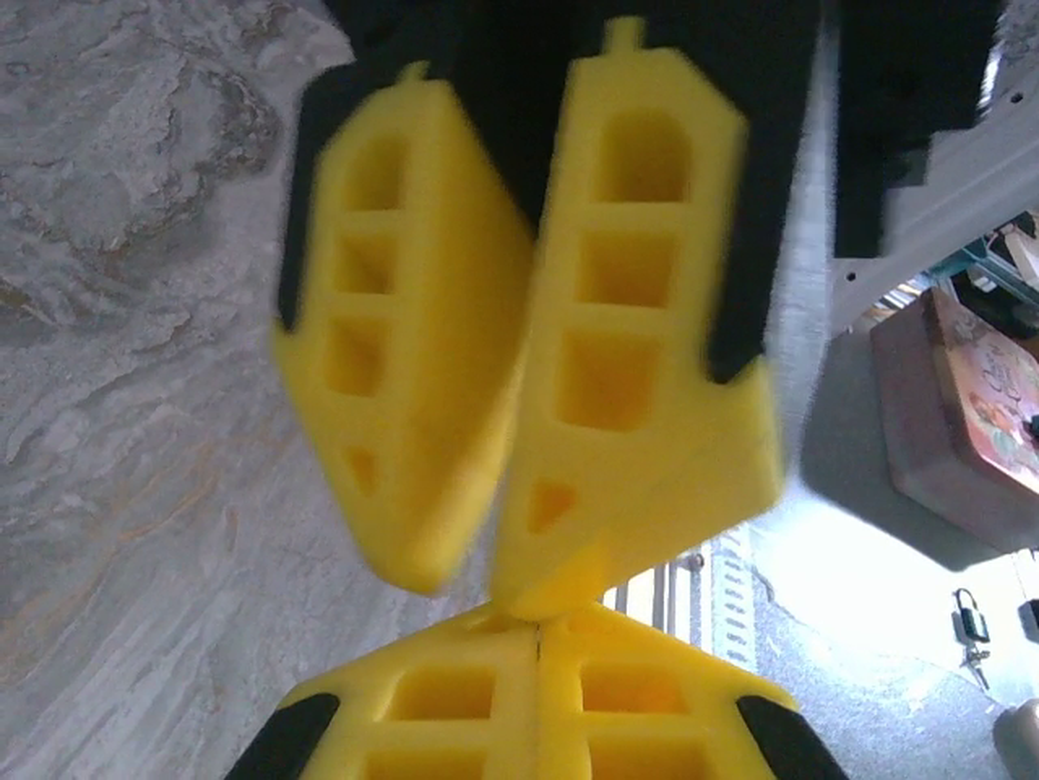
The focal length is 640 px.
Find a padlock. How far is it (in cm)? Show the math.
Position in the image: (976, 626)
Opposite edges: (965, 589), (979, 641)
Size in pixels = sqrt((979 - 965)**2 + (641 - 589)**2) = 54 px
True size ~ 4.7 cm
Depth = focal length * true size / size in pixels = 640 * 4.7 / 54 = 55.7 cm
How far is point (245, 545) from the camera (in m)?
0.33
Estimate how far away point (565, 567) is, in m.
0.07
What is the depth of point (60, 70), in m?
0.42
